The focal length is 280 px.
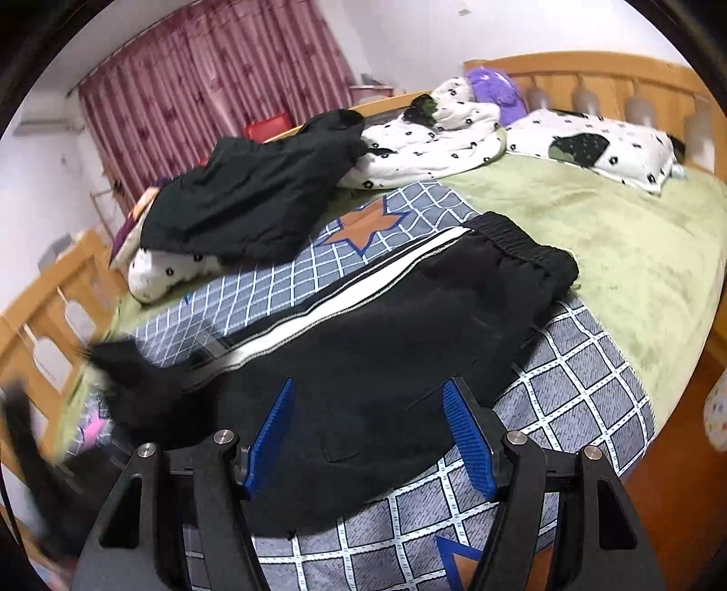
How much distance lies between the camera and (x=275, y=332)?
345 mm

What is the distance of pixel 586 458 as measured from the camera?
0.183ft

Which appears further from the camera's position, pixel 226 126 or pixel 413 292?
pixel 226 126

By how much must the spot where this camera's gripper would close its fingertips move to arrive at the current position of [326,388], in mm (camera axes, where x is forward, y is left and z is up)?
(127, 41, -37)

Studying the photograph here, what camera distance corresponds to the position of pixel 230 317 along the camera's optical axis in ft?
1.465

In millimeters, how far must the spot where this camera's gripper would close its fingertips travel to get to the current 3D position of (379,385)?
111

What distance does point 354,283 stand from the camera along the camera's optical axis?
0.346m

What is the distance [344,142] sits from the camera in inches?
22.41

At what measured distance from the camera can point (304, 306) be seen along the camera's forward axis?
1.191 feet

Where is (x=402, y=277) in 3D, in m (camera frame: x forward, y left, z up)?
(0.313, -0.038, 0.037)

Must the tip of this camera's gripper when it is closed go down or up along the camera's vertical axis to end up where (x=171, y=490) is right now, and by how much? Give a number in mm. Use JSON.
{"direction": "down", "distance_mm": 19}

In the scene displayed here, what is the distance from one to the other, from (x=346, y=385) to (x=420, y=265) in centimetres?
15.2

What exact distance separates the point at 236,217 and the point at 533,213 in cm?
57.1

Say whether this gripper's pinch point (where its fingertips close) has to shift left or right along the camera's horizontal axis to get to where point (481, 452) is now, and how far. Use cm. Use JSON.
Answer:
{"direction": "right", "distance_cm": 3.3}

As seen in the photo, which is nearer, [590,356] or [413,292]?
[590,356]

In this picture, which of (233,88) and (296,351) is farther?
(233,88)

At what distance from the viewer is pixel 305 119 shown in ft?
6.406

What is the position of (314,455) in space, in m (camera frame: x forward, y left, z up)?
(0.201, 0.044, -0.117)

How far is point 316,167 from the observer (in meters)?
0.524

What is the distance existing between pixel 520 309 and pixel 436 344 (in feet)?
0.252

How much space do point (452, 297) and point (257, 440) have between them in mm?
221

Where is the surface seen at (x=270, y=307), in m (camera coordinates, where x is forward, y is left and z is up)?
(0.424, 0.155, 0.004)

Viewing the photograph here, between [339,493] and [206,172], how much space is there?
705 mm

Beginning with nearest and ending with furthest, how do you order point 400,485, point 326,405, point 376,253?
point 400,485 → point 326,405 → point 376,253

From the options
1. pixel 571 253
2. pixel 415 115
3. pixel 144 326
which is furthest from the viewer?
pixel 415 115

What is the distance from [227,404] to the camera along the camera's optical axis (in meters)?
0.271

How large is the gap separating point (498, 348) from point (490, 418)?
0.121 meters
